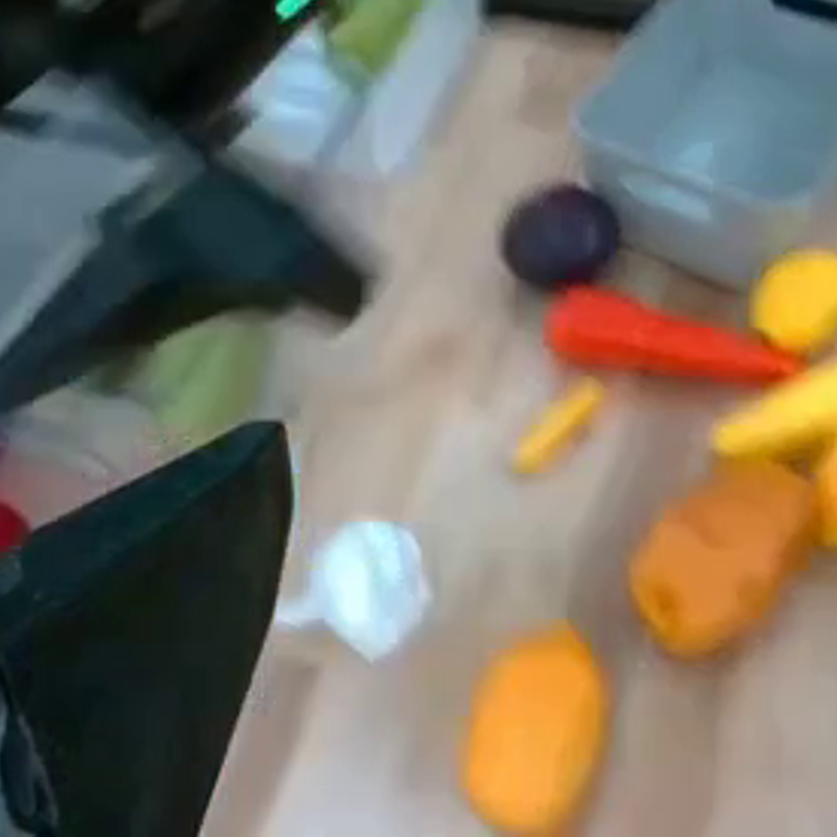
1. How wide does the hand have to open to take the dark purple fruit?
about 0.061 m
